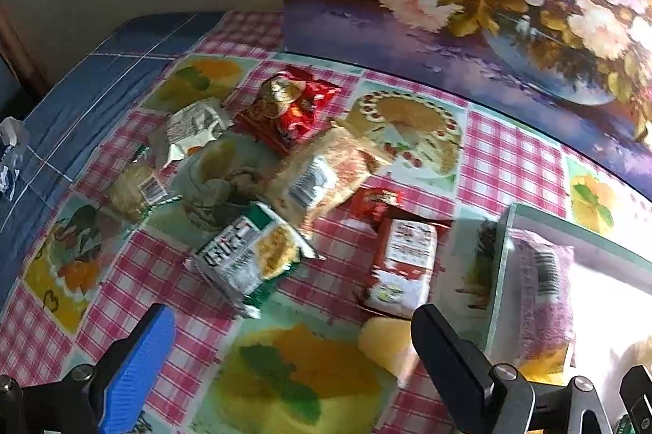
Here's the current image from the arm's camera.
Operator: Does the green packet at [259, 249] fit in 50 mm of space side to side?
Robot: no
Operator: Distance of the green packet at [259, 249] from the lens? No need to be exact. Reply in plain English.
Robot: 208 mm from the camera.
